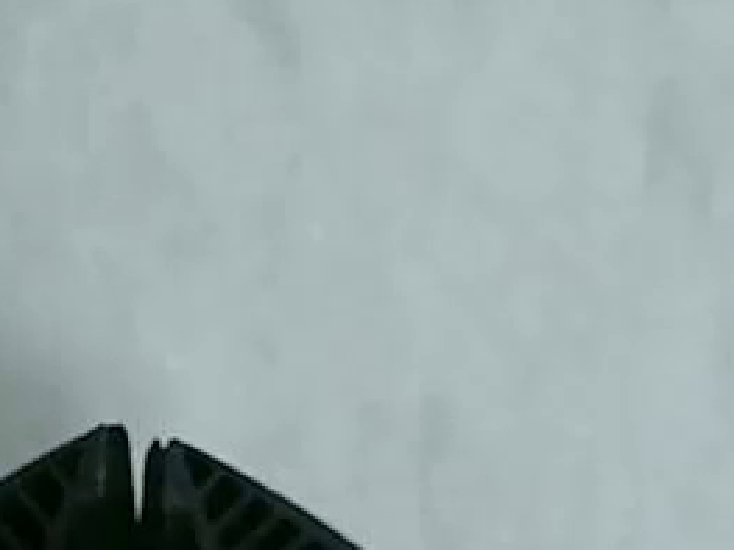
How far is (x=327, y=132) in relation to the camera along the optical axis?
5.99 inches

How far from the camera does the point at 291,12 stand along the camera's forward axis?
151 mm

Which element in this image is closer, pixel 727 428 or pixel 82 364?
pixel 82 364

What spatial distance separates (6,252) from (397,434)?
5.3 centimetres

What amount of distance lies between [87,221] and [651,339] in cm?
7.8

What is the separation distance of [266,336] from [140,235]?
19 millimetres

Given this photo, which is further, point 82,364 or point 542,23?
point 542,23

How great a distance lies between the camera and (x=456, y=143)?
0.159 m

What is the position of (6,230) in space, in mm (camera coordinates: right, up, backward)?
(-40, 5, -137)

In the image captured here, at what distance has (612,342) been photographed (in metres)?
0.170

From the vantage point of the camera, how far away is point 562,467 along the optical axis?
0.545 ft

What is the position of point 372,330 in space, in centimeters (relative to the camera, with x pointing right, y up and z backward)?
(0.1, -0.7, -15.5)

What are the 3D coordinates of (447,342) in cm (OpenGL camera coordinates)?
(1.0, -0.8, -15.9)

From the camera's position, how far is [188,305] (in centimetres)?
14.5

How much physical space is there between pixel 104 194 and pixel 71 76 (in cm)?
1.4

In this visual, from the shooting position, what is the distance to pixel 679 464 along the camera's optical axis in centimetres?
17.5

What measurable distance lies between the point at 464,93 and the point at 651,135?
28mm

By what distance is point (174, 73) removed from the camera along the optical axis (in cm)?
14.5

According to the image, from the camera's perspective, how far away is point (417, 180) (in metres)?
0.157

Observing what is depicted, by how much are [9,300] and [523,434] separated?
0.222 feet
